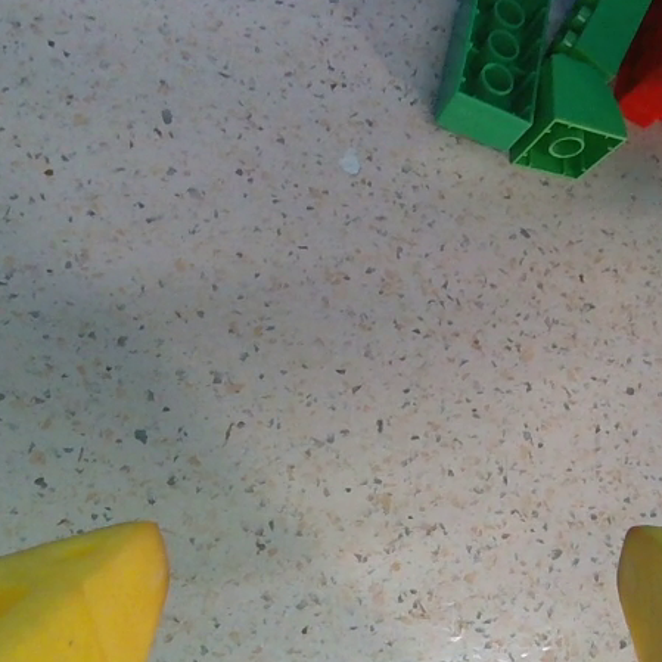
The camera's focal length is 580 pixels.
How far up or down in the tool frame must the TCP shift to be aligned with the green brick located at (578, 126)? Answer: 2.0 in up
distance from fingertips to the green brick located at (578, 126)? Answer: 6.8 in
